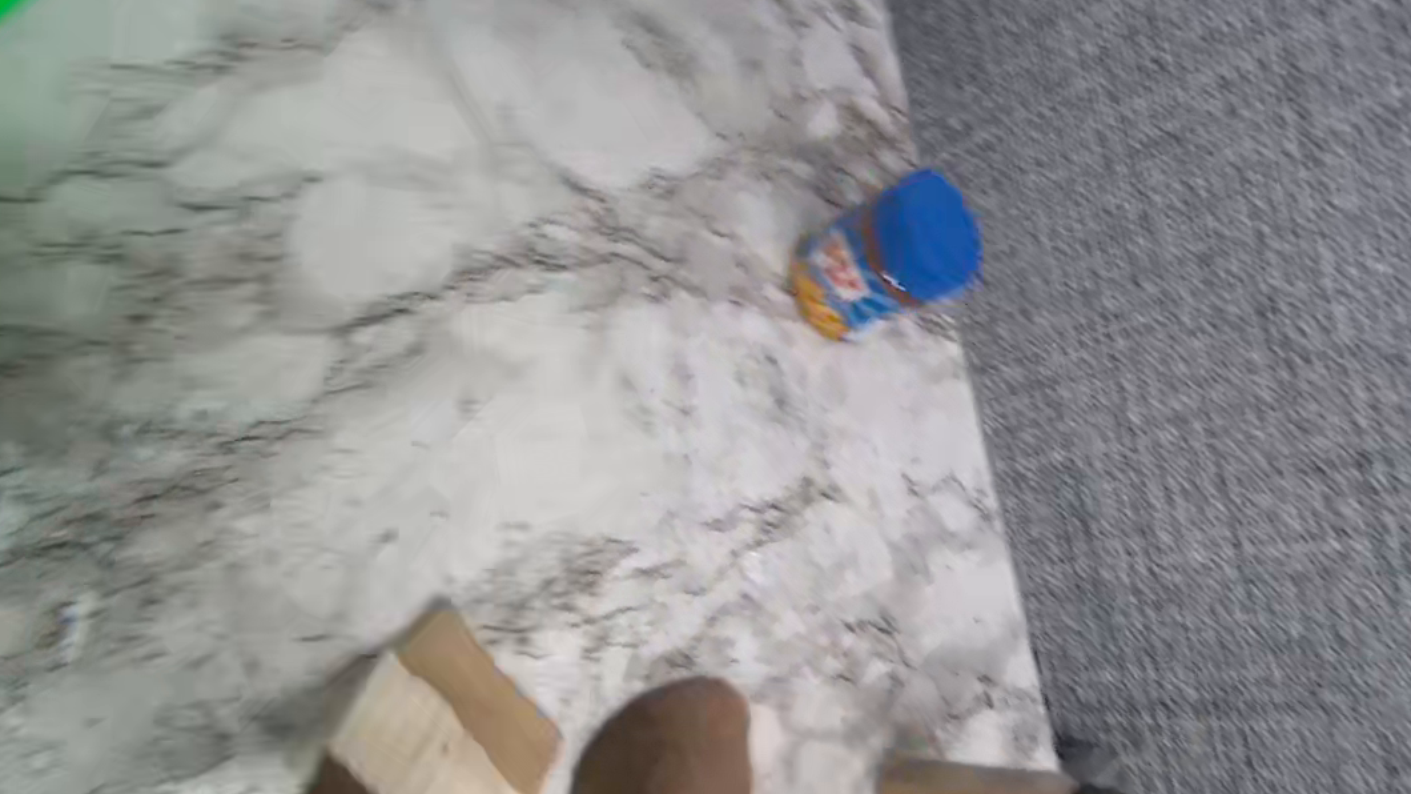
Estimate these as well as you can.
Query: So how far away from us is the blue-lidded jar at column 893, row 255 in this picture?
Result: ~41.4 centimeters
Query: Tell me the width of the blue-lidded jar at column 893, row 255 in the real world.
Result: ~5.0 centimeters
